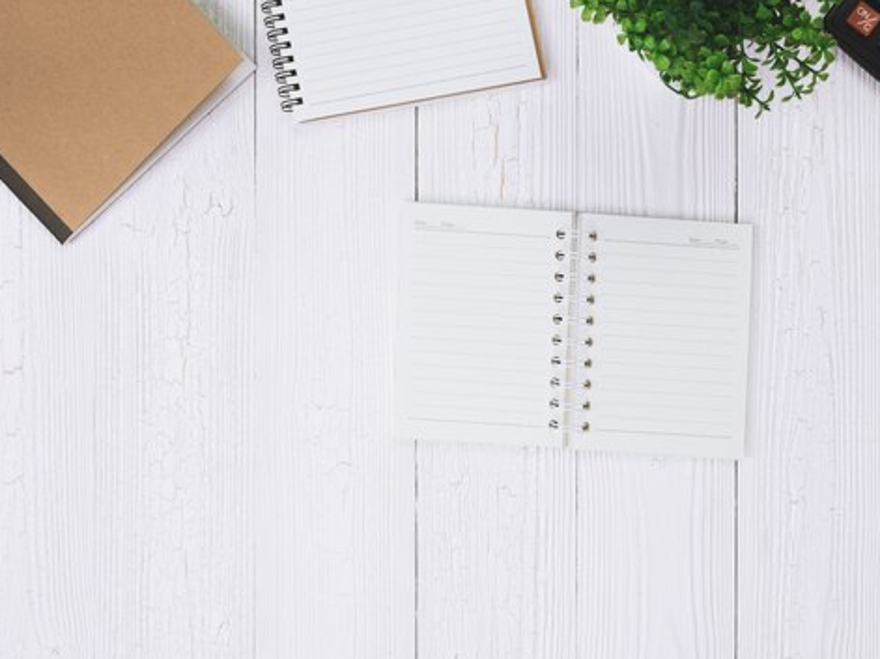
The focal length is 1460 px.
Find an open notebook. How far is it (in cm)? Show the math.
Position in the image: (574, 331)
Opposite edges: (402, 316), (746, 346)
Apparent size = √((746 - 402)² + (346 - 316)²) = 345 px
Physical size ≈ 21.3 cm
Depth = focal length · physical size / apparent size = 1460 · 21.3 / 345 = 90.1 cm
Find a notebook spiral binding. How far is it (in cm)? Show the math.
Position in the image: (561, 329)
Opposite edges: (568, 428), (574, 238)
Apparent size = √((574 - 568)² + (428 - 238)²) = 190 px
Physical size ≈ 11.8 cm
Depth = focal length · physical size / apparent size = 1460 · 11.8 / 190 = 90.7 cm
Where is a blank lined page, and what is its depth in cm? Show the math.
Position in the image: (664, 336)
Opposite edges: (662, 452), (664, 221)
Apparent size = √((664 - 662)² + (452 - 221)²) = 231 px
Physical size ≈ 14.3 cm
Depth = focal length · physical size / apparent size = 1460 · 14.3 / 231 = 90.4 cm
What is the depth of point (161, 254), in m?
0.907
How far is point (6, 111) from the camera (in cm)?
88.4
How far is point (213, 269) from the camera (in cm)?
90.8
